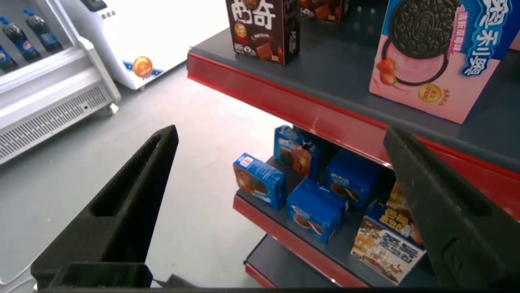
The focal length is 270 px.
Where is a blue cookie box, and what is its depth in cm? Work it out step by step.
Pixel: (353, 171)
Edges: (327, 168), (373, 189)
Size in the image = sqrt((373 - 327)^2 + (189 - 168)^2) = 51 px
True size: about 11.1 cm
Depth = focal length * true size / size in the image = 270 * 11.1 / 51 = 58.8 cm
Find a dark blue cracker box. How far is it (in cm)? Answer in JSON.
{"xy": [261, 180], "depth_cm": 62.7}
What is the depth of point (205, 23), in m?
2.165
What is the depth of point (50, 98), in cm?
151.6
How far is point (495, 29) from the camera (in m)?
0.202
